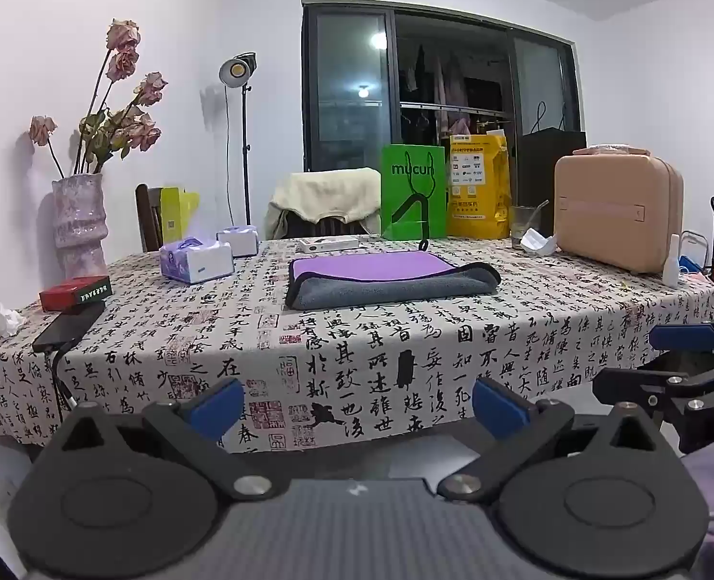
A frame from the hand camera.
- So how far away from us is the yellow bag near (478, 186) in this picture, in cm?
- 95.5 cm.
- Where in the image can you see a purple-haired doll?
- I can't find the purple-haired doll in this picture.
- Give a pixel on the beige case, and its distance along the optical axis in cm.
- (618, 212), 55.6 cm
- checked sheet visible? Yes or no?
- No.
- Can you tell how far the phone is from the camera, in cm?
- 36.1 cm.
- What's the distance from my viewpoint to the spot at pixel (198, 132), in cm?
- 170.9 cm.
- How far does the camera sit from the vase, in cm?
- 56.4 cm.
